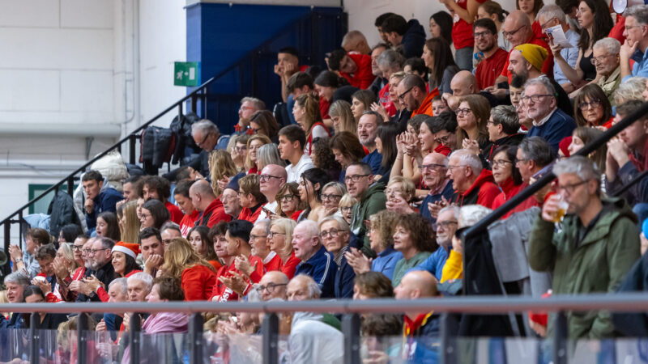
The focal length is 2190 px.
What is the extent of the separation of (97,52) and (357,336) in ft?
83.3

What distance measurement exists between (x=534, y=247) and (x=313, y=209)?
6675 mm

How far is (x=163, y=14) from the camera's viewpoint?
95.9 feet

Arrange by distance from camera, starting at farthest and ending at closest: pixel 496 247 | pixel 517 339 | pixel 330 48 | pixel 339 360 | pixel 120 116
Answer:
pixel 120 116
pixel 330 48
pixel 496 247
pixel 339 360
pixel 517 339

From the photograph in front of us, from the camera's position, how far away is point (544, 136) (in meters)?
13.4

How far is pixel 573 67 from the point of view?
1666cm

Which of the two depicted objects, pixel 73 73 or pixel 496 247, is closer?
pixel 496 247

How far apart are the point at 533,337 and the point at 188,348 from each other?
2.72 metres

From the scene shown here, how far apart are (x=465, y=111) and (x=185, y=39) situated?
13.1 metres

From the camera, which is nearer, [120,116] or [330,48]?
[330,48]

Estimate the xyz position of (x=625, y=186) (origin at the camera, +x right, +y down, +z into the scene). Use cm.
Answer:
(134, 2, 971)

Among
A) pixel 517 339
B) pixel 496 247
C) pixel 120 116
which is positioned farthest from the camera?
pixel 120 116

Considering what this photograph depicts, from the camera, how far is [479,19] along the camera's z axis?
18.2 m

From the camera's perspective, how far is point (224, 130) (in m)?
26.3

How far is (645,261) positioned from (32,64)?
25.0 metres

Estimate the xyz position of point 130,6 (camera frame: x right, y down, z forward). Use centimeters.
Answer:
(-280, -253, 3155)

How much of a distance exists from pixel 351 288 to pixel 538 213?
358cm

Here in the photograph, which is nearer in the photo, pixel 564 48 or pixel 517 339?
pixel 517 339

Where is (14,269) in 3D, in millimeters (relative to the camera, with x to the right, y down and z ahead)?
(-3370, 956, 23781)

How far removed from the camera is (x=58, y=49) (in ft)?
105

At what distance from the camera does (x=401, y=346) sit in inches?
279

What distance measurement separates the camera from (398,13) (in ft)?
82.8

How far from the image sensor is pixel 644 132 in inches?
399
